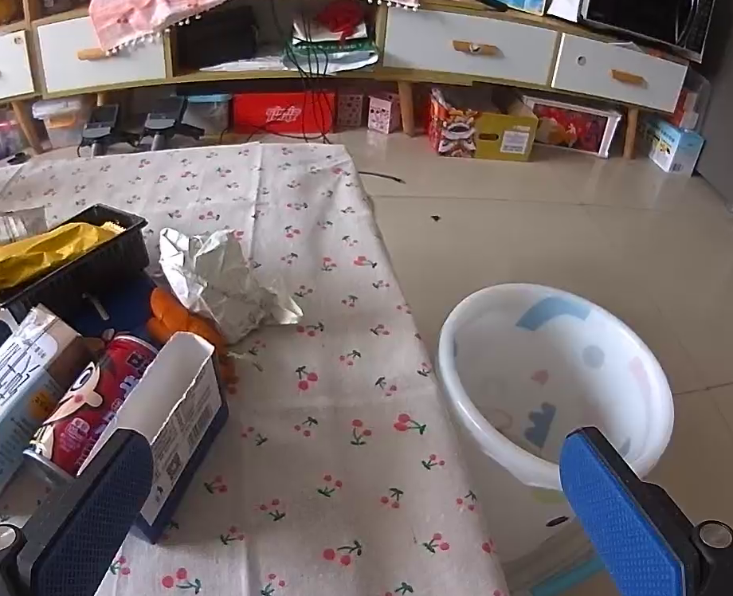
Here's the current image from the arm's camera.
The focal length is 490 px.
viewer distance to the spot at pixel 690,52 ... 1123 millimeters
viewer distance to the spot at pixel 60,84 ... 1044 millimeters
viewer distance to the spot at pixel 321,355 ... 309 millimeters
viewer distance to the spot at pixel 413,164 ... 1216 millimeters
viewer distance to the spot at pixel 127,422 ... 191 millimeters
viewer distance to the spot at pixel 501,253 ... 957 millimeters
